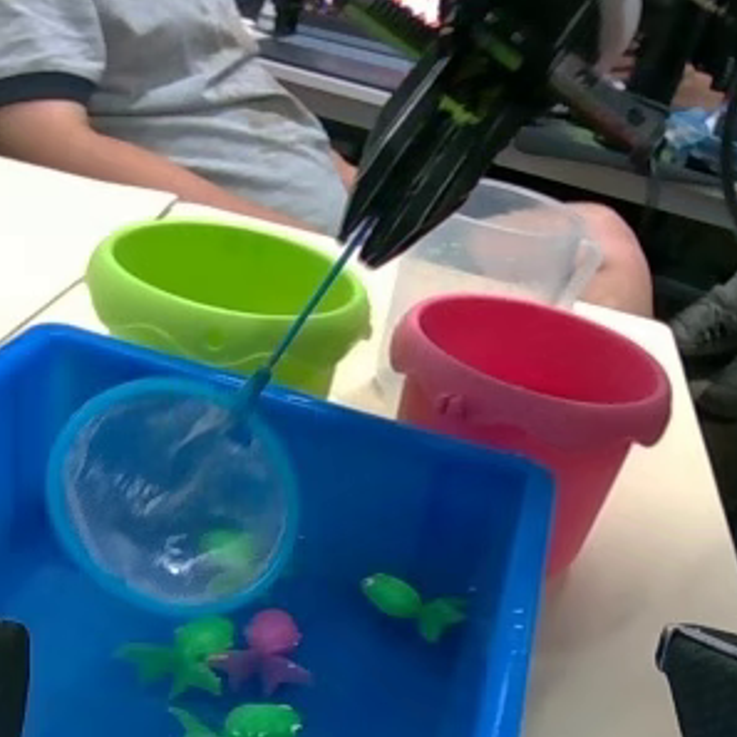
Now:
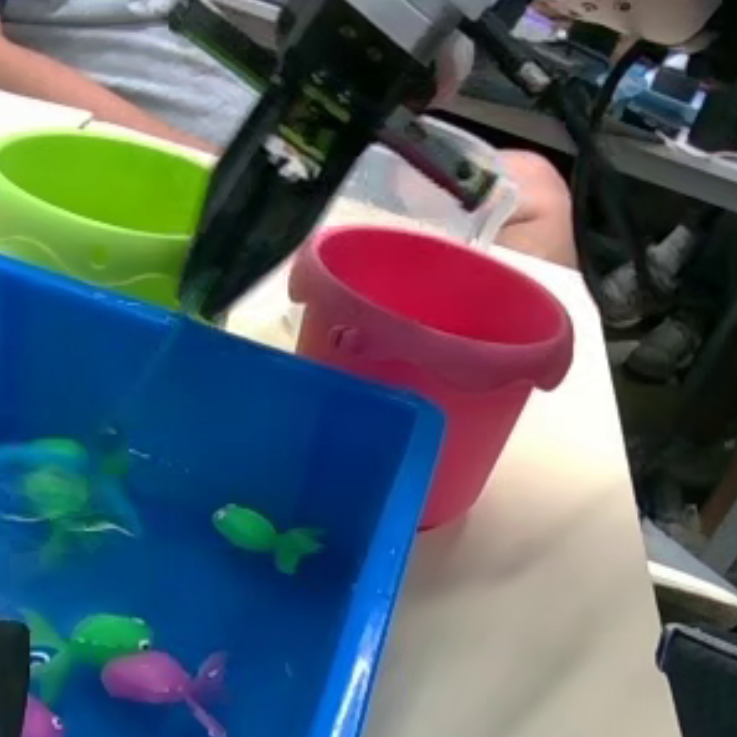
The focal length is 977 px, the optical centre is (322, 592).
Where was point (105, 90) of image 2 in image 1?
[186, 172]
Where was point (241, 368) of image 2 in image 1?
[357, 440]
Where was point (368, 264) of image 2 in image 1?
[465, 331]
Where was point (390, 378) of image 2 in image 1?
[497, 442]
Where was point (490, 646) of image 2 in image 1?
[603, 700]
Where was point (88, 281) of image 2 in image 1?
[206, 363]
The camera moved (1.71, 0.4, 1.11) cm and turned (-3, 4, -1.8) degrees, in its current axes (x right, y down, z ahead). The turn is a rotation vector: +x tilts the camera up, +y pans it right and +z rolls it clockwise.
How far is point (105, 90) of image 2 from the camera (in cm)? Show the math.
Same point in image 1: (186, 172)
Lens distortion: small
Without the rotation = (186, 172) rotated by (3, -4, 1.8) degrees = (126, 99)
Disparity in x = 126 − 105 = 21 px
Pixels from centre = 126 − 322 = -196 px
Depth = (focal length × move right − pixels from centre × move ahead) ÷ disparity = (977 × 1.71 − (-196) × 1.11) ÷ 21 = (1670.67 − (-217.56)) ÷ 21 = 1888.23 ÷ 21 = 89.9 cm
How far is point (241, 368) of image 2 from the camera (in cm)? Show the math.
Same point in image 1: (357, 440)
Lens distortion: small
Without the rotation = (357, 440) rotated by (3, -4, 1.8) degrees = (294, 387)
Disparity in x = 294 − 241 = 53 px
Pixels from centre = 294 − 322 = -28 px
Depth = (focal length × move right − pixels from centre × move ahead) ÷ disparity = (977 × 1.71 − (-28) × 1.11) ÷ 53 = (1670.67 − (-31.08)) ÷ 53 = 1701.75 ÷ 53 = 32.1 cm
